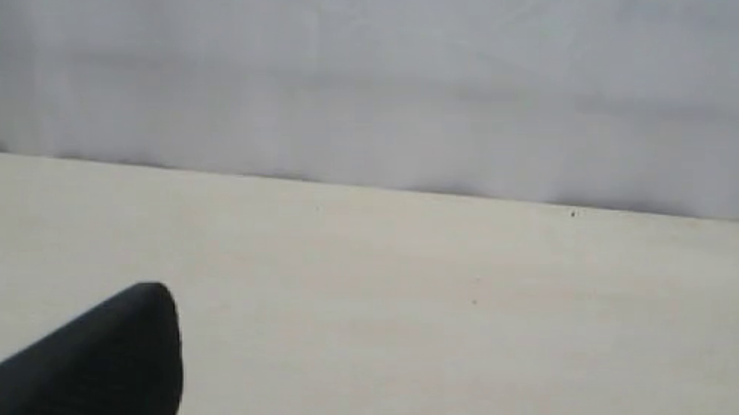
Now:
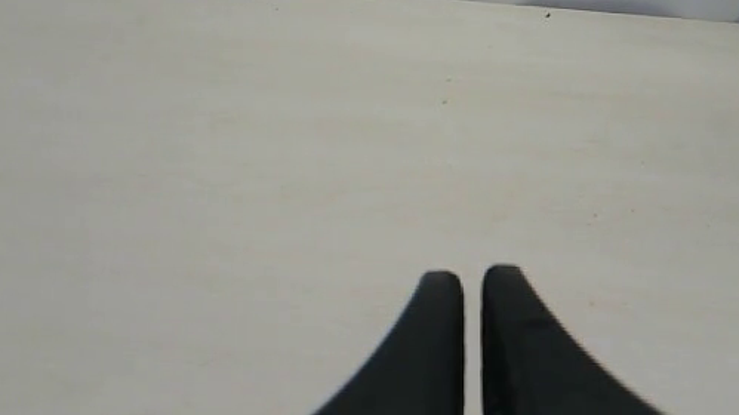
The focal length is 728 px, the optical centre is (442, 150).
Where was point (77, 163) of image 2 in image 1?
hidden
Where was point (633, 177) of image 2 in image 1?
[664, 386]
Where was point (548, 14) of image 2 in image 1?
[573, 212]
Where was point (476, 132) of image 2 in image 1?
[505, 335]
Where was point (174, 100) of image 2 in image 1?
[216, 300]
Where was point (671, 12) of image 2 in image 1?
[693, 213]
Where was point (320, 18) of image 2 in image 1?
[357, 217]
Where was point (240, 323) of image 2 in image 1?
out of view
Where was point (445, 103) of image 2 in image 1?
[474, 303]
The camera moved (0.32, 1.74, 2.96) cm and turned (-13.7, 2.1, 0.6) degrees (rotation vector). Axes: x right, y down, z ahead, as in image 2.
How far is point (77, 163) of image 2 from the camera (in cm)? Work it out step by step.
In image 1: hidden, so can't triangulate
Depth ≈ 44.9 cm
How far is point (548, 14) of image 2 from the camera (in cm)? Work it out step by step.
In image 1: (573, 212)
Lens distortion: small
With the camera's turn undone = (573, 212) rotated by (13.7, -2.1, -0.6) degrees = (546, 36)
Parallax in y = 36 − 14 = 22 px
Pixels from centre = 36 − 150 = -114 px
Depth = (focal length × move down − pixels from centre × move ahead) / parallax = (728 × 1.74 − (-114) × 2.96) / 22 = (1266.72 − (-337.44)) / 22 = 1604.16 / 22 = 72.9 cm
